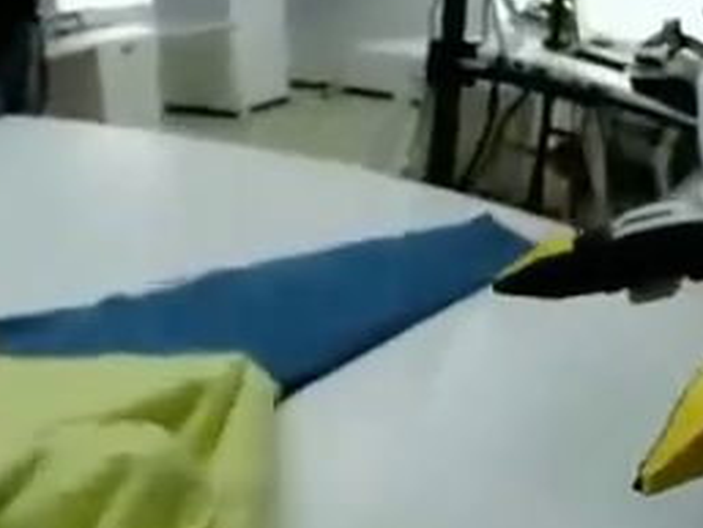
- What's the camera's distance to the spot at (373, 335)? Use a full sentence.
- The spot at (373, 335) sits 0.36 metres from the camera.
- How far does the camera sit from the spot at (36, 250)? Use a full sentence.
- The camera's distance to the spot at (36, 250) comes out to 0.45 metres.
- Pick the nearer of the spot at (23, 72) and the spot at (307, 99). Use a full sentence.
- Of the spot at (307, 99) and the spot at (23, 72), the one nearer the lens is the spot at (23, 72).
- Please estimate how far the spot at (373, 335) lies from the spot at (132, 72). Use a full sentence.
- The distance of the spot at (373, 335) from the spot at (132, 72) is about 2.85 metres.
